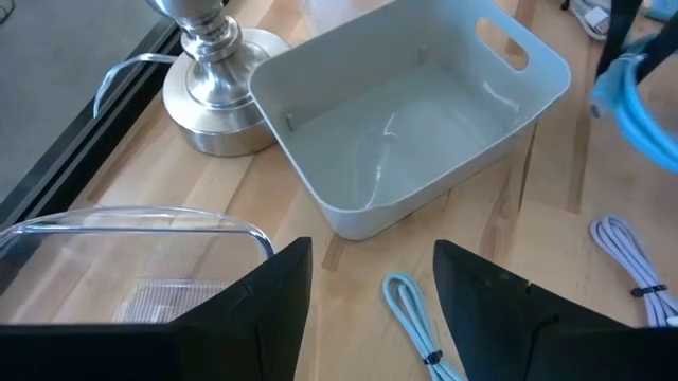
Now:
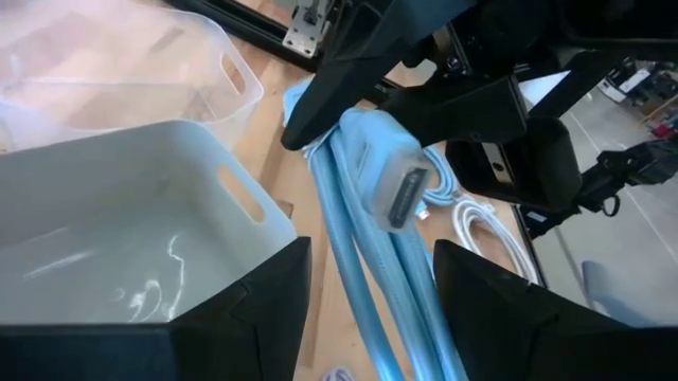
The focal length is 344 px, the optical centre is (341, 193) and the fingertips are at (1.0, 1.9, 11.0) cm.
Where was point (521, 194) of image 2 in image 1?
out of view
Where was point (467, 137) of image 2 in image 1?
out of view
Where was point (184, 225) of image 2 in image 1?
[443, 86]
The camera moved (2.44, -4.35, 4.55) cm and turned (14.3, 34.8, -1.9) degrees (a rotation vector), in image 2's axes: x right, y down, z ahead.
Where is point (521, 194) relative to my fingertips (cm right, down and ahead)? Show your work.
Match in image 1: out of view, so can't triangulate
Depth by eye ~ 17.2 cm
Right of the camera = (x - centre x) * depth / focal length = (521 - 341) * 17.2 / 344 = 9.0 cm
Down from the camera = (y - centre y) * depth / focal length = (194 - 193) * 17.2 / 344 = 0.0 cm
From the fingertips = (right, down, depth) - fingertips = (9.0, 0.0, 17.2) - (1.0, 1.9, 11.0) = (8.0, -1.9, 6.2) cm
Between the fingers? no
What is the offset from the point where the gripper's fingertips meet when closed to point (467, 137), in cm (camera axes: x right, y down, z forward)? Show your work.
Match in image 1: out of view, so can't triangulate
Depth by eye ~ 13.9 cm
Right of the camera = (x - centre x) * depth / focal length = (467 - 341) * 13.9 / 344 = 5.1 cm
Down from the camera = (y - centre y) * depth / focal length = (137 - 193) * 13.9 / 344 = -2.3 cm
From the fingertips = (right, down, depth) - fingertips = (5.1, -2.3, 13.9) - (1.0, 1.9, 11.0) = (4.1, -4.2, 2.9) cm
Between the fingers? no
